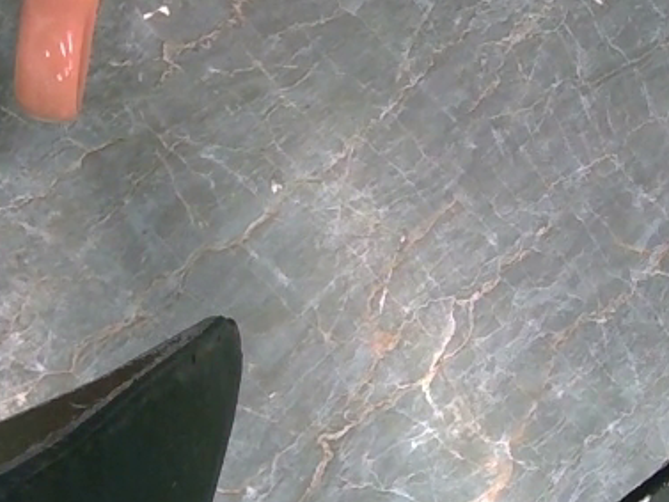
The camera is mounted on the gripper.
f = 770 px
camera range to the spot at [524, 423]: 34.3 centimetres
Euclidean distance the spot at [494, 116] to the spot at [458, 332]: 9.5 centimetres
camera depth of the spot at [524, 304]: 33.7 centimetres
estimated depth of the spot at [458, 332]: 33.0 centimetres
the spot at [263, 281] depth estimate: 30.7 centimetres
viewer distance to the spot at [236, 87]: 29.7 centimetres
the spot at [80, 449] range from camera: 9.5 centimetres
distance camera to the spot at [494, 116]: 32.5 centimetres
